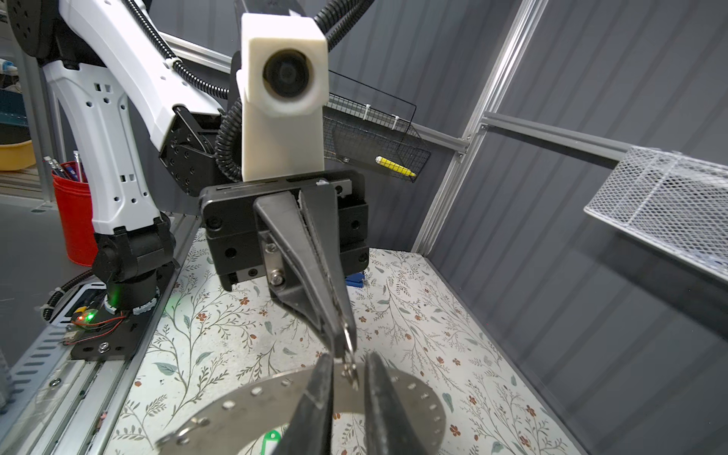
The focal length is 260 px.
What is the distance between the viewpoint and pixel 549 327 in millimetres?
557

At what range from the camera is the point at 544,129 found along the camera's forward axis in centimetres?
59.4

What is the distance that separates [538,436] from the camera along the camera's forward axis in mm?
449

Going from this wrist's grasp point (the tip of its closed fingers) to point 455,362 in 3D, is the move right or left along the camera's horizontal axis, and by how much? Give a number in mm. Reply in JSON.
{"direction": "right", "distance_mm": 223}

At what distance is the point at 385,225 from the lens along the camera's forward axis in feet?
2.901

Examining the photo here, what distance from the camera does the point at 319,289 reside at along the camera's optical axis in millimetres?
106

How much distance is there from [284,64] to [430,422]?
0.160m

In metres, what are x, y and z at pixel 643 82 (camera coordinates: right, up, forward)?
(0.540, 0.240, 0.470)

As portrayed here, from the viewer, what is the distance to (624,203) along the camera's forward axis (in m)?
0.377

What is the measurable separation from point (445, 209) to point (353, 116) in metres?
0.445

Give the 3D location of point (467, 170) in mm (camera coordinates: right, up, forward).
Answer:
(379, 157, 829)

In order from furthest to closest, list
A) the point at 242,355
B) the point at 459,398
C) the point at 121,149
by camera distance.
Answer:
the point at 459,398
the point at 242,355
the point at 121,149

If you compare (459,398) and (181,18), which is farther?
(181,18)

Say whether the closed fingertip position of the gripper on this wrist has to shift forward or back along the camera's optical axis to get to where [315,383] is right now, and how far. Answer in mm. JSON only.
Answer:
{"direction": "back", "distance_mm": 21}

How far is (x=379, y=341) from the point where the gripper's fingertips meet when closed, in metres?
0.470

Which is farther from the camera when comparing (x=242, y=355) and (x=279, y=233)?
(x=242, y=355)

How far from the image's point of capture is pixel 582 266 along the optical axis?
516 mm

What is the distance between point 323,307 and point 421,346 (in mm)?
520

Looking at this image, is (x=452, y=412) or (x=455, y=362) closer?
(x=452, y=412)

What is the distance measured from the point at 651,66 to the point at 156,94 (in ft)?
2.554

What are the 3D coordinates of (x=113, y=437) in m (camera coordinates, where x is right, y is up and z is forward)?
(-0.268, -0.229, 0.288)

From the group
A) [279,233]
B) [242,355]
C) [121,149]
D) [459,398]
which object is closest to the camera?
[279,233]

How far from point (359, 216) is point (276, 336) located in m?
0.372

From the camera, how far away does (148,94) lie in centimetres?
25.3

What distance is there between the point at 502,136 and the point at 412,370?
0.634m

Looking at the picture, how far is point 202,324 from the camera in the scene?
43.8 cm

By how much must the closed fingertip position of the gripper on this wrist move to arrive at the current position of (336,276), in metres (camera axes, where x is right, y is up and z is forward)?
(-0.005, 0.028, 0.017)
